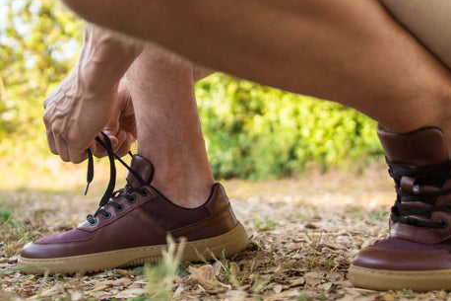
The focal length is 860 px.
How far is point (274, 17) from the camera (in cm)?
79.0
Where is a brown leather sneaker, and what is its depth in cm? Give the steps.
Location: (139, 230)
Edge pixels: (21, 254), (233, 214)
Size in the image = sqrt((233 - 21)^2 + (254 - 214)^2) = 216 px
Physical size: about 27.0 cm
Depth = focal length * physical size / size in the image = 860 * 27.0 / 216 = 107.5 cm
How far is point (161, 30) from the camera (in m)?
0.796
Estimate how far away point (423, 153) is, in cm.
91.3
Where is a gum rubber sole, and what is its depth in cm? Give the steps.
Location: (140, 256)
Edge pixels: (22, 269), (248, 242)
Size in the image = sqrt((248 - 22)^2 + (269 - 242)^2) = 228 px
Physical size: about 28.5 cm
Depth = focal length * physical size / size in the image = 860 * 28.5 / 228 = 107.5 cm
